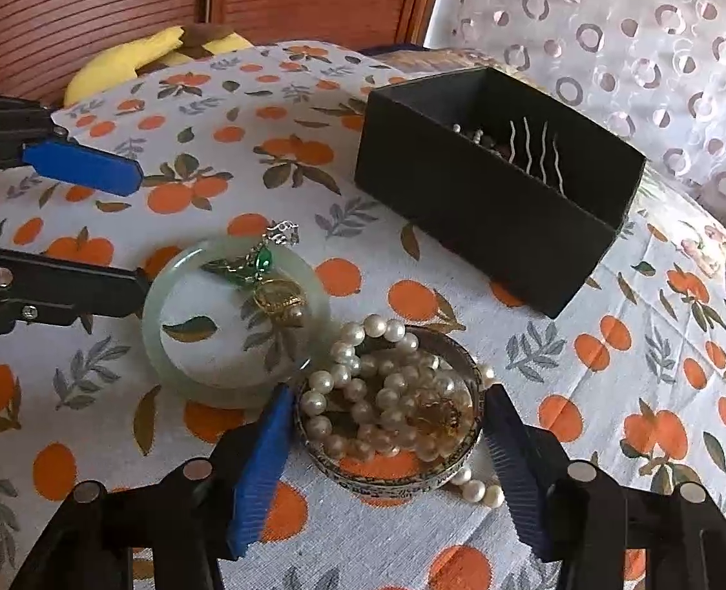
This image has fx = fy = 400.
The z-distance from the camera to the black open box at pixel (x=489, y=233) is 16.8 cm.
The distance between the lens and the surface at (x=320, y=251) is 17.8 cm.
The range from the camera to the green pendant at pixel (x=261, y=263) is 15.4 cm.
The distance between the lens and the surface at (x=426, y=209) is 18.6 cm.
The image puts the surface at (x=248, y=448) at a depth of 8.7 cm.
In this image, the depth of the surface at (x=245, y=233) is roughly 17.8 cm.
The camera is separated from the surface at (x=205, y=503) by 7.0 cm.
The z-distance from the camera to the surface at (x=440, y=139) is 15.7 cm.
